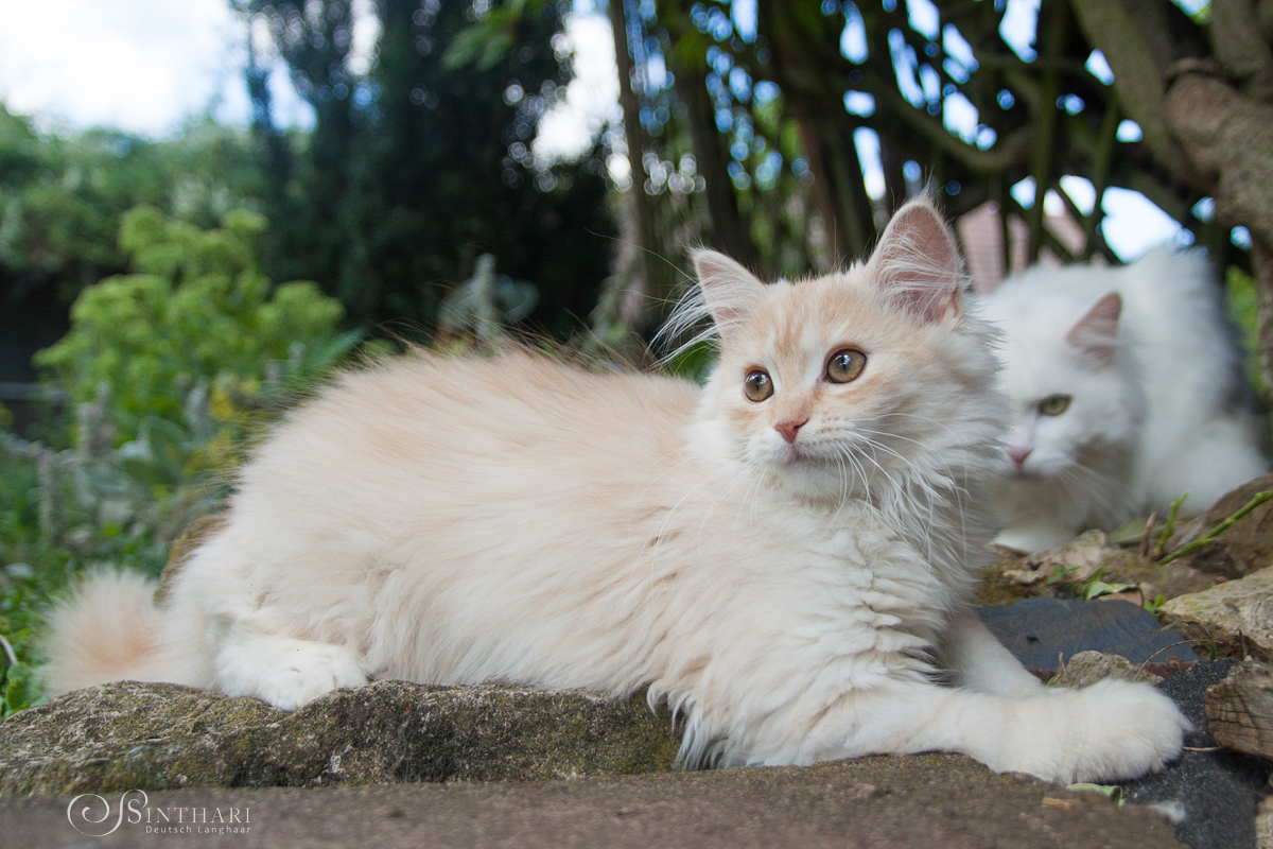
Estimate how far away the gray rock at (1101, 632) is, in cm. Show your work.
Endpoints: (976, 607), (1199, 658)
Physical size ≈ 9.8 cm
Size in pixels = √((1199 − 976)² + (658 − 607)²) = 229 px
Focal length ≈ 1270 px
Depth = focal length × physical size / size in pixels = 1270 × 9.8 / 229 = 54.3 cm
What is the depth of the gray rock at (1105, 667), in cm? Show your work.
Endpoints: (1047, 683), (1163, 678)
Physical size ≈ 4.5 cm
Size in pixels = √((1163 − 1047)² + (683 − 678)²) = 116 px
Depth = focal length × physical size / size in pixels = 1270 × 4.5 / 116 = 49.3 cm
